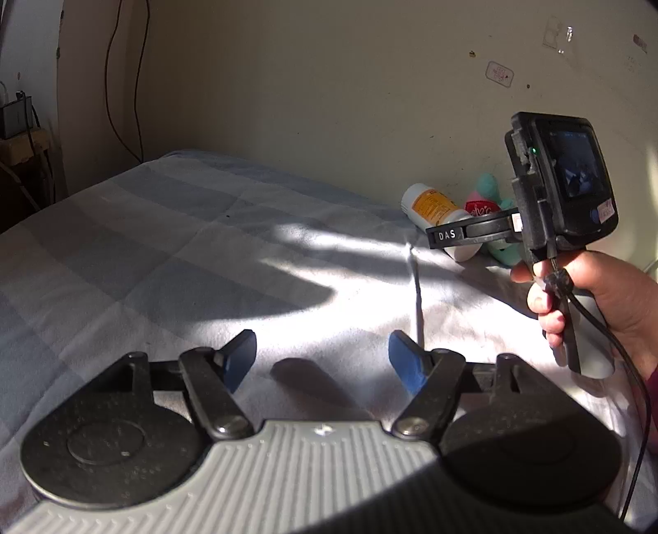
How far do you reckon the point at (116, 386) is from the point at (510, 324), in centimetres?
Around 28.6 cm, point to point.
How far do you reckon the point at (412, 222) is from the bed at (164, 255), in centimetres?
Around 27.8 cm, point to point.
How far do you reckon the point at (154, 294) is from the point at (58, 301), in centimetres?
Around 8.0 cm, point to point.
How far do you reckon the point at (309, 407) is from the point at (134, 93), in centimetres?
Around 54.0 cm, point to point.
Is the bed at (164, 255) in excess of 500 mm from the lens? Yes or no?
no
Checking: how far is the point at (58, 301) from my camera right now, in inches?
The depth is 6.3 in.
